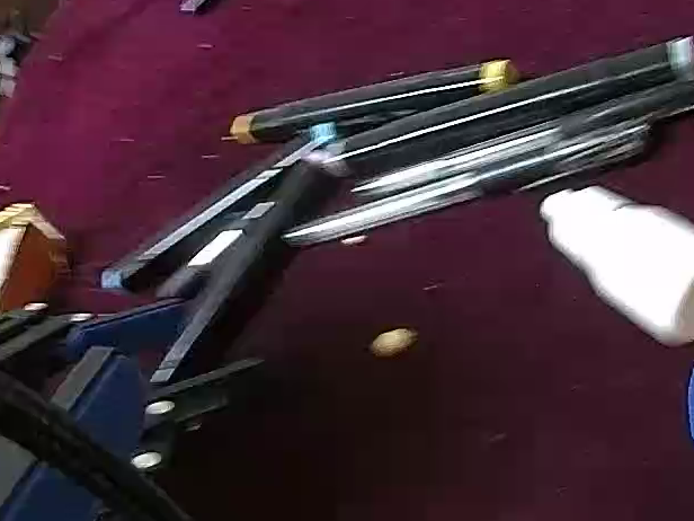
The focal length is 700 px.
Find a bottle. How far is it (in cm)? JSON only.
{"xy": [643, 261], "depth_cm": 17.0}
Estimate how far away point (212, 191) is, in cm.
34.6
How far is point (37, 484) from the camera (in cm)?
7.5
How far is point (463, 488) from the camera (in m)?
0.185
